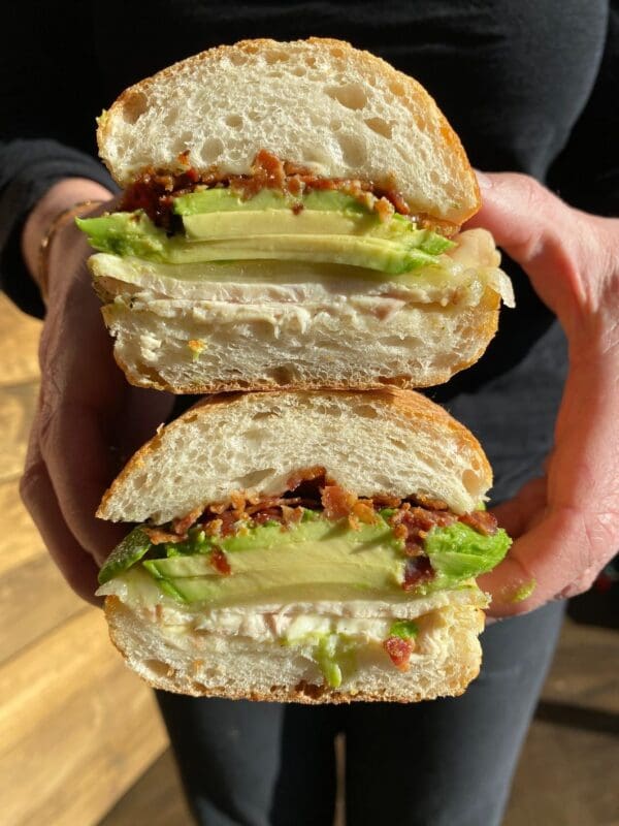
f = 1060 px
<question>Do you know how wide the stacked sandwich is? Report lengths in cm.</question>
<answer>I'd estimate 9.2 centimetres.</answer>
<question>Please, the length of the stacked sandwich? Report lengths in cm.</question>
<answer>16.9 centimetres end to end.</answer>
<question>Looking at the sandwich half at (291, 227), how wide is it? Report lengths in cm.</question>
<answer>About 10.2 centimetres across.</answer>
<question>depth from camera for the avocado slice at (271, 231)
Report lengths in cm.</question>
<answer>26.1 centimetres from the camera.</answer>
